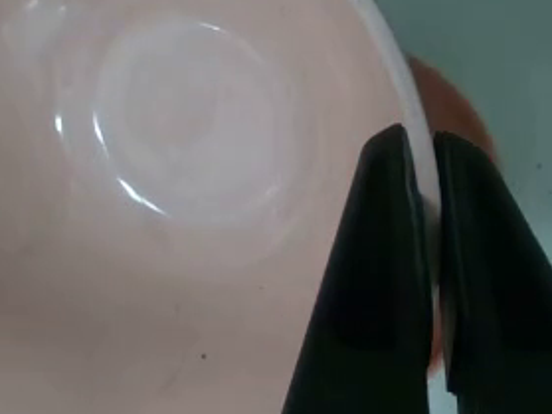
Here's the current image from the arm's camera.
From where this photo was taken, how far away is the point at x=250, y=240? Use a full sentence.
The distance from the camera to the point at x=250, y=240 is 165mm.
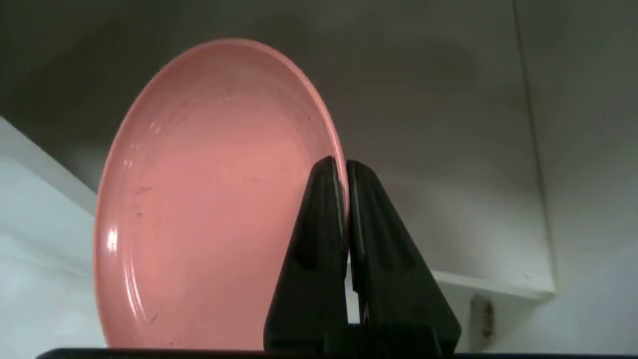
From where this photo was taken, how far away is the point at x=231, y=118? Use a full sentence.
The distance from the camera to the point at x=231, y=118 is 156mm.
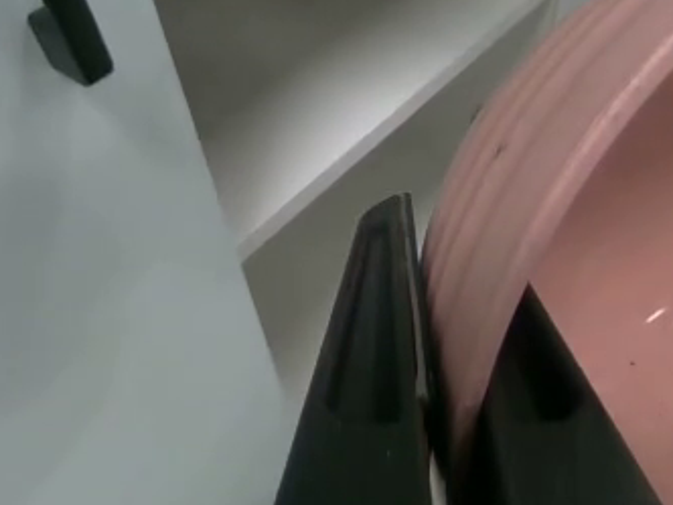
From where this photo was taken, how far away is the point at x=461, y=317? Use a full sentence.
The distance from the camera to the point at x=461, y=317 is 82mm.
